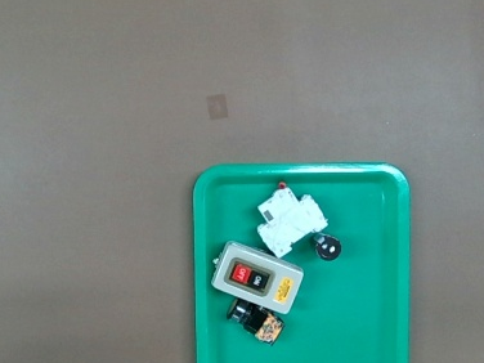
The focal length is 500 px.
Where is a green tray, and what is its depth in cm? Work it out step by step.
Position in the image: (343, 346)
Endpoints: (196, 296), (408, 296)
Size in the image = 408 - 196 = 212 px
Physical size ≈ 26.3 cm
Depth = focal length · physical size / size in the image = 500 · 26.3 / 212 = 62.0 cm
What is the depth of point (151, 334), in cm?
63.9
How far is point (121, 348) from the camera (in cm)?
64.0
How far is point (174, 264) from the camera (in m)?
0.633
